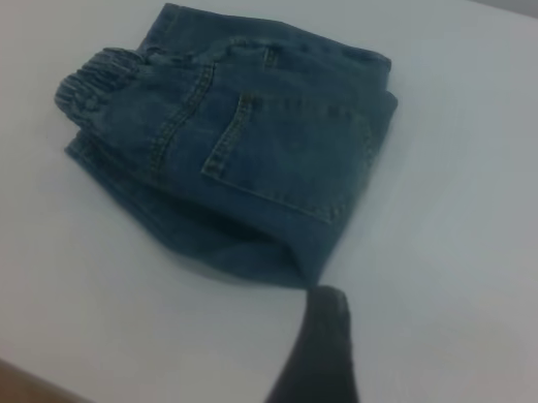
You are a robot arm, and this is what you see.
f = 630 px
| object width the back pocket (inches) | 5.0 |
| viewer distance to the back pocket (inches) | 20.7 |
